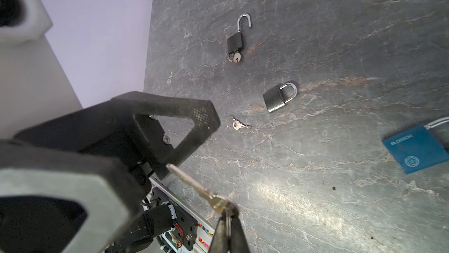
<question>Would moving the gripper right in the camera's view bring it closer to the grey padlock seen at (275, 102)?
(A) no
(B) yes</question>
<answer>B</answer>
<question>In a mirror-image copy of this photo, is the grey padlock seen at (275, 102) to the left or right of the blue padlock seen at (416, 149)?
(A) right
(B) left</question>
<answer>A</answer>
<question>Suppose you list the objects from nearest to farthest relative to the camera. Is the blue padlock seen at (416, 149) listed later than the grey padlock seen at (275, 102)?
(A) no
(B) yes</question>
<answer>A</answer>
<question>Picture a shutter sliding up over the image from the bottom. Which gets covered first: the grey padlock seen at (275, 102) or the blue padlock seen at (416, 149)?
(A) the grey padlock
(B) the blue padlock</question>
<answer>B</answer>
